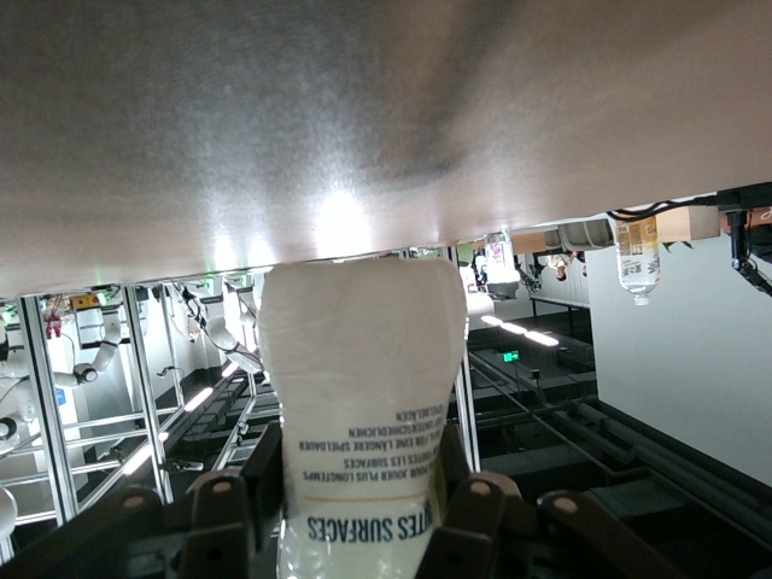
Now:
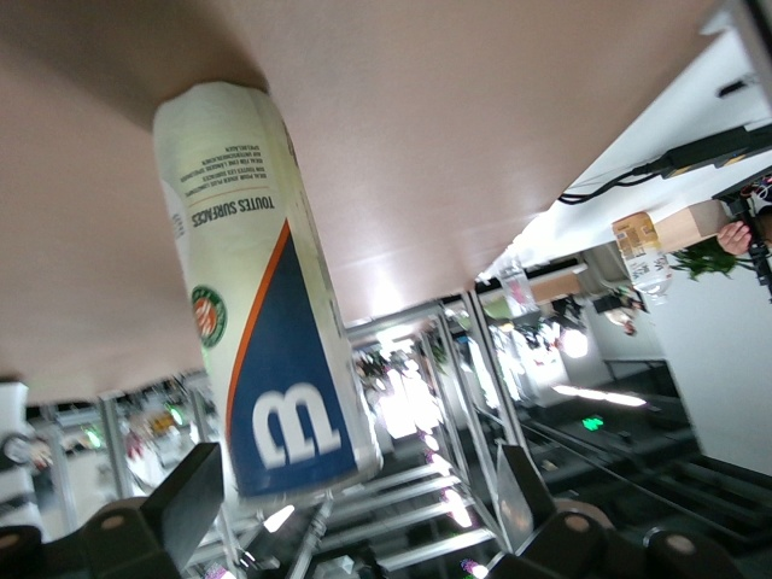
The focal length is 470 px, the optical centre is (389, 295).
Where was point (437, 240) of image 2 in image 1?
[464, 229]
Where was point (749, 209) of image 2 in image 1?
[745, 223]
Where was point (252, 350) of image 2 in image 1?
out of view
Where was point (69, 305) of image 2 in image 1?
[14, 278]
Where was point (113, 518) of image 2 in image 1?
on the gripper
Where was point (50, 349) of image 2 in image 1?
out of view
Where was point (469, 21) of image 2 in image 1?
out of view
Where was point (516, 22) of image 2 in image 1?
out of view
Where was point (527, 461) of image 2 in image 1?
on the gripper
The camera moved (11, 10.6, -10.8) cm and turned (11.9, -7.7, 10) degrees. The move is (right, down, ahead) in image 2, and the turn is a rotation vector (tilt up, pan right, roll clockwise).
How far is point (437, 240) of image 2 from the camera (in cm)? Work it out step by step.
Same point in image 1: (464, 229)
Lens distortion: small
With the camera's turn undone = (464, 229) rotated by (-11.9, 7.7, -10) degrees = (525, 308)
Disparity in x = 525 - 437 = 88 px
Pixels from centre = 525 - 389 = 136 px
Depth = (focal length · move right - pixels from centre · move ahead) / disparity = (470 · 11 - 136 · (-10.8)) / 88 = (5170 - (-1468.8)) / 88 = 6638.8 / 88 = 75.4 cm
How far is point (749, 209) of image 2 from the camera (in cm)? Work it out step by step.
Same point in image 1: (745, 223)
Lens distortion: small
With the camera's turn undone = (745, 223) rotated by (-11.9, 7.7, -10) degrees = (833, 246)
Disparity in x = 833 - 749 = 84 px
Pixels from centre = 833 - 389 = 444 px
Depth = (focal length · move right - pixels from centre · move ahead) / disparity = (470 · 11 - 444 · (-10.8)) / 84 = (5170 - (-4795.2)) / 84 = 9965.2 / 84 = 118.6 cm
